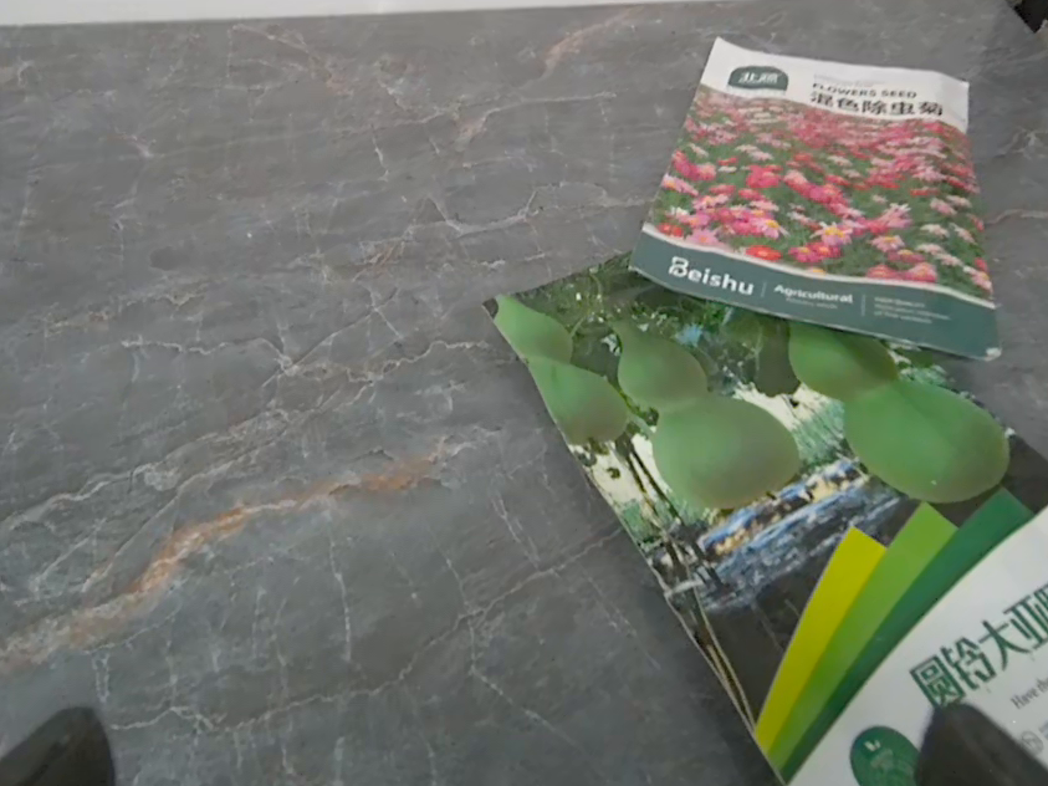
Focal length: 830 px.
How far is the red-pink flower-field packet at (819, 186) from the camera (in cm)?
29.2
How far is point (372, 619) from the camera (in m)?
0.206
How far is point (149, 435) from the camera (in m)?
0.248
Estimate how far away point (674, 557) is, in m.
0.210
